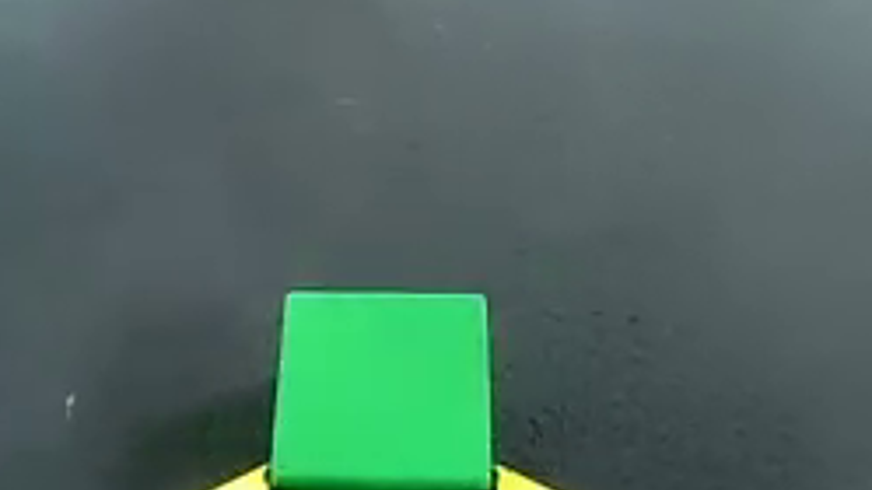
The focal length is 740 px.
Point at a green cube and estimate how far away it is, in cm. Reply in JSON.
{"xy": [383, 372], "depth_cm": 10.5}
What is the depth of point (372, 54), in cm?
17.6
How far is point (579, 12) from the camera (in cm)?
18.7
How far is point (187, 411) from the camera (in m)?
0.13
